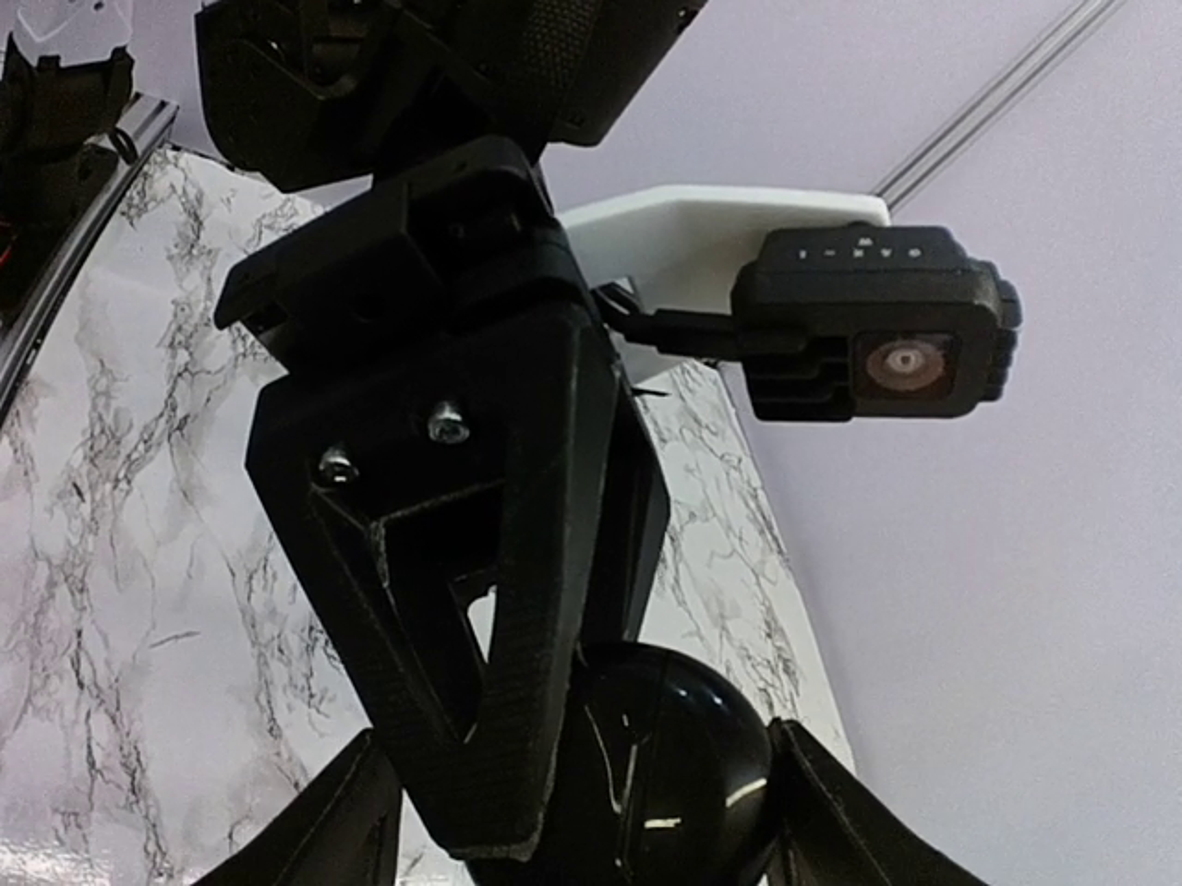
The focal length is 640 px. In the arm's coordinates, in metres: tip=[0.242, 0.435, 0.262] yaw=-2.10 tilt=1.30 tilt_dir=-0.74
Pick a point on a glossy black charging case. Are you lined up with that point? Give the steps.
Glossy black charging case: at (675, 757)
Going straight down, the gripper lands at: (582, 760)
Gap right in the image ≈ -0.001 m
Gap up in the image ≈ -0.005 m
Image right, in the arm's axes = (cos(yaw), sin(yaw)) = (cos(-2.10), sin(-2.10)) = (-0.505, -0.863)
Image up, in the arm's axes = (-sin(yaw), cos(yaw)) = (0.863, -0.505)
Move = gap right · image right + gap up · image up = -0.001 · (-0.505, -0.863) + (-0.005) · (0.863, -0.505) = (-0.004, 0.003) m
Target = tip + move = (0.242, 0.435) + (-0.004, 0.003) = (0.238, 0.438) m
Length of the move = √((-0.004)² + 0.003²) = 0.005 m
Lined up (within 0.02 m)? 0.005 < 0.02, so yes
